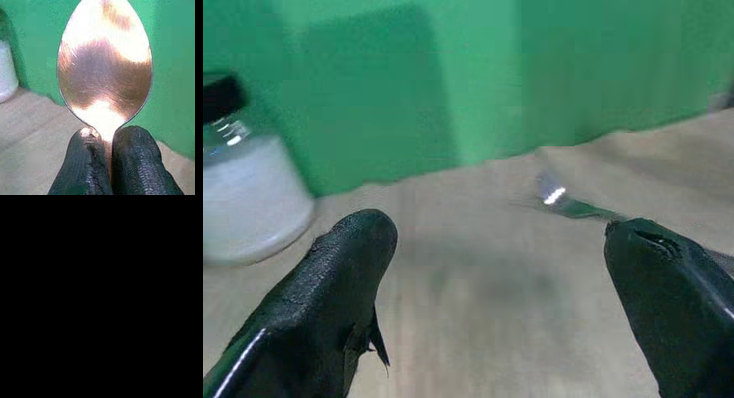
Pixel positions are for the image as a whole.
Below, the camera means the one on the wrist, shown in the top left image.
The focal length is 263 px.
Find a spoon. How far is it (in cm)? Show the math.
Pixel: (104, 58)
Opposite edges: (58, 64), (145, 100)
Size in the image = √((145 - 58)² + (100 - 64)²) = 94 px
Actual size ≈ 4.0 cm
Depth = focal length · actual size / size in the image = 263 · 4.0 / 94 = 11.2 cm
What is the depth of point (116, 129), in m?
0.106
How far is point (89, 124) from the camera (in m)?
0.109
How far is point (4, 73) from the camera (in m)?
0.437
